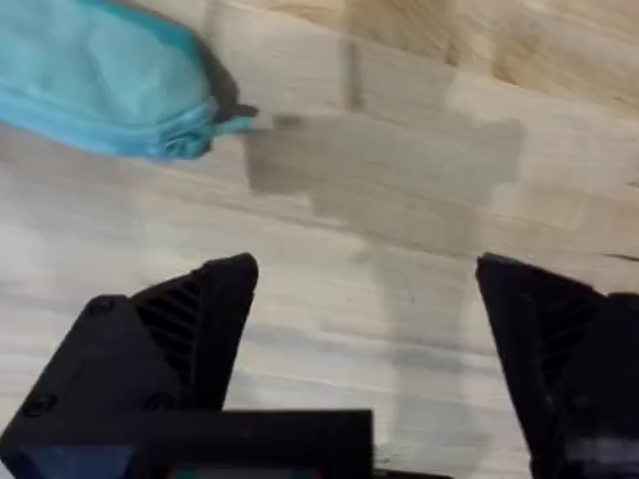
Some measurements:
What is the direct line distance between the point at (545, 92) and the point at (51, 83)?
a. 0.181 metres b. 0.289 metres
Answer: b. 0.289 metres
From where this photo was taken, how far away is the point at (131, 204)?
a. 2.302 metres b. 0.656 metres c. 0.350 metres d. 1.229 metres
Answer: c. 0.350 metres
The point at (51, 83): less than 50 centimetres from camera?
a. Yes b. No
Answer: a. Yes
